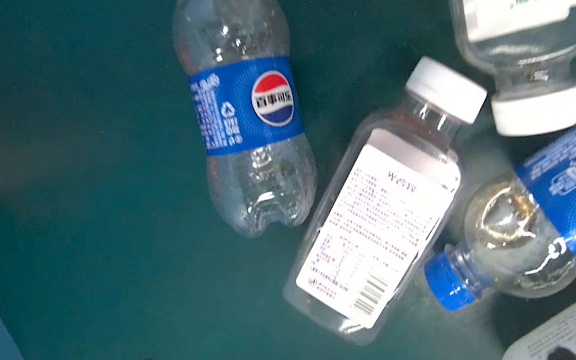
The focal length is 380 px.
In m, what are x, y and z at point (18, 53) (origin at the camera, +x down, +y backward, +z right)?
(-0.088, -0.307, -0.193)

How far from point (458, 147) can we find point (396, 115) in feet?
0.166

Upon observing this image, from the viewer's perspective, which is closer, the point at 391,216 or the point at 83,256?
the point at 391,216

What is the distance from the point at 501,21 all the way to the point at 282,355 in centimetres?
25.9

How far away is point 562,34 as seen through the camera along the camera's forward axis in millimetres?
151

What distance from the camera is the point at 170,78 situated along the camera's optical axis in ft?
0.890

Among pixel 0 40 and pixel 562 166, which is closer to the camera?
pixel 562 166

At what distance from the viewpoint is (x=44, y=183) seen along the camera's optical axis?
331 mm

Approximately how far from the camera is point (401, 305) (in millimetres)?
257

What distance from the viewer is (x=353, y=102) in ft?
0.771

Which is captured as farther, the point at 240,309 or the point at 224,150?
the point at 240,309

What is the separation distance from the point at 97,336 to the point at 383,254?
10.64 inches

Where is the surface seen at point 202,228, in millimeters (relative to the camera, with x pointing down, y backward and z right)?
(33, -294, -60)

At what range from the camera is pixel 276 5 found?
210 mm

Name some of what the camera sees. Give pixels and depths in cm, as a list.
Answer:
- white-labelled bottle (382, 219): 20.5 cm

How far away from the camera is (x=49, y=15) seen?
0.290 metres

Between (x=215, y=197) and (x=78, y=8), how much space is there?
0.168 m

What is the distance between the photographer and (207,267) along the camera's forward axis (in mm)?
302
